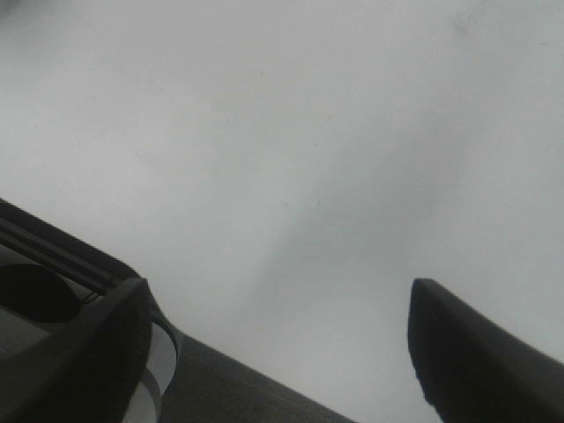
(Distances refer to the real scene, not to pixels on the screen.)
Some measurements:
range point x=87, y=77 to point x=81, y=186: 3.0 inches.
estimated depth of point x=517, y=329: 13.6 inches.
point x=517, y=329 / point x=291, y=191 distance: 8.1 inches.
real distance point x=160, y=118 to point x=9, y=65: 4.3 inches.
point x=81, y=186 distance from viewpoint: 12.3 inches.
point x=9, y=65 distance from viewpoint: 12.2 inches.
point x=87, y=77 camera distance: 12.3 inches.
